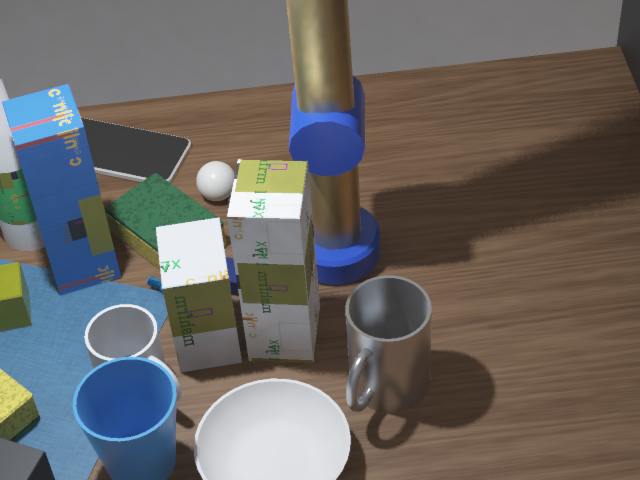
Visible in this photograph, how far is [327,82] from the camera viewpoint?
1.19 m

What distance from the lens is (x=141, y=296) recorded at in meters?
1.37

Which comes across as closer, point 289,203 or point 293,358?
point 289,203

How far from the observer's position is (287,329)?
4.143 ft

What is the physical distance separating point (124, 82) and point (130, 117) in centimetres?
102.8

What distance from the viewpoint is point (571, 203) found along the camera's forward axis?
1.43m

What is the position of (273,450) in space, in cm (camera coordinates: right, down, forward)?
(-4.2, 19.2, 122.9)

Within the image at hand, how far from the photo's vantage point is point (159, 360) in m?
1.23

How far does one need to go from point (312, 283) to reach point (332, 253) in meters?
0.09

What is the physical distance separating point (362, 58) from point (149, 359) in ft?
4.72

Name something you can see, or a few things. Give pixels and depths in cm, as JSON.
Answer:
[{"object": "box", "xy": [275, 259], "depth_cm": 119.1}, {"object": "cup", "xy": [129, 411], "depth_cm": 122.9}]

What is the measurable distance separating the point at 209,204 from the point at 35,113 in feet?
0.86

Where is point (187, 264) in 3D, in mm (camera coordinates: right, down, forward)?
(-120, 22, 1226)

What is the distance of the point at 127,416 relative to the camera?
1.23 metres

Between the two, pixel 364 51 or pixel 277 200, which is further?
pixel 364 51

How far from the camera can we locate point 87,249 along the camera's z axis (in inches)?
52.82

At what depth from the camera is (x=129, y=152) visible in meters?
1.50

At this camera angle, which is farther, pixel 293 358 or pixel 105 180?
pixel 105 180
